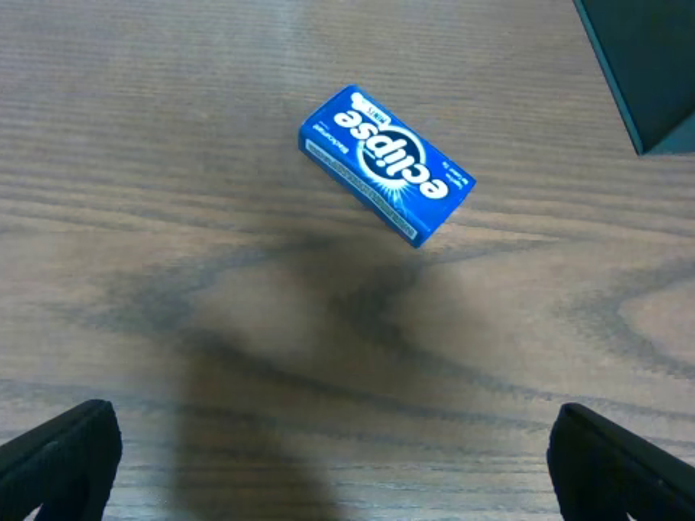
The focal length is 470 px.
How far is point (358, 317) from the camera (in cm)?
20.7
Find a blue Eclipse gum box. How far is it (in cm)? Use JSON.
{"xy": [380, 159], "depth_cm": 20.9}
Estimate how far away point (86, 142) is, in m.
0.23
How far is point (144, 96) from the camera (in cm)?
24.0
